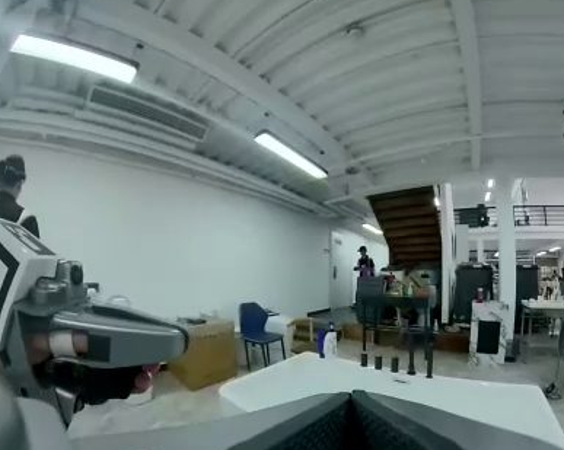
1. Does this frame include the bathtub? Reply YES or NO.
YES
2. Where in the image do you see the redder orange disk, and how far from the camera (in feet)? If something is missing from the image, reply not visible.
not visible
